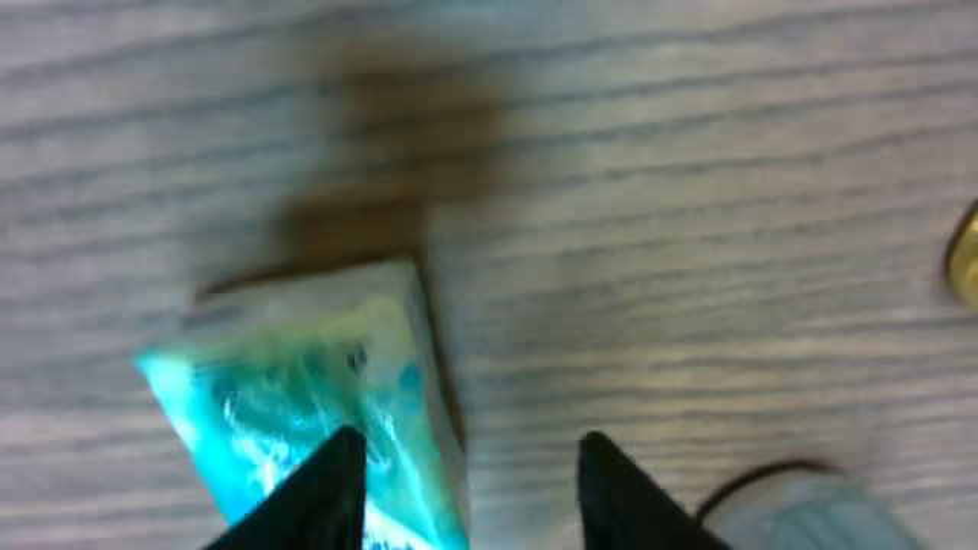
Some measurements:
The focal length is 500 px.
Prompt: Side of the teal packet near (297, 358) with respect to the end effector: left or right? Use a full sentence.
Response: For alignment with the teal packet near (297, 358), the direction of travel is left.

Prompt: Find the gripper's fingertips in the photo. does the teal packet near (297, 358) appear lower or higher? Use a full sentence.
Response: In the photo, the teal packet near (297, 358) appears higher than the gripper's fingertips.

